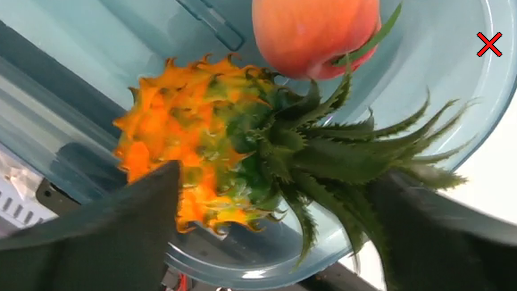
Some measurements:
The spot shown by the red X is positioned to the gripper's right.
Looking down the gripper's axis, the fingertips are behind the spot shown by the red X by 101 millimeters.
